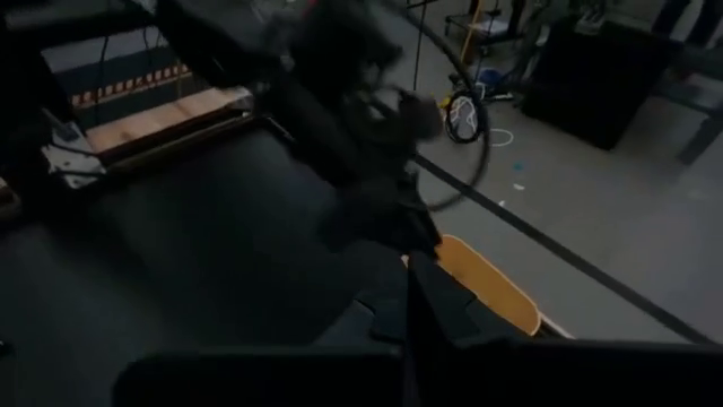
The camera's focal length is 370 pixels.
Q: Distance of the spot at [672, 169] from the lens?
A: 80.4 inches
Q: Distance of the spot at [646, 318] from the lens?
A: 55.0 inches
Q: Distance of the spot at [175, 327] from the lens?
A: 16.7 inches
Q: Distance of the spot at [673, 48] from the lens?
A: 70.2 inches
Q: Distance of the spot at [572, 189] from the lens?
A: 74.8 inches
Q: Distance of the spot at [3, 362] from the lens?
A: 15.3 inches
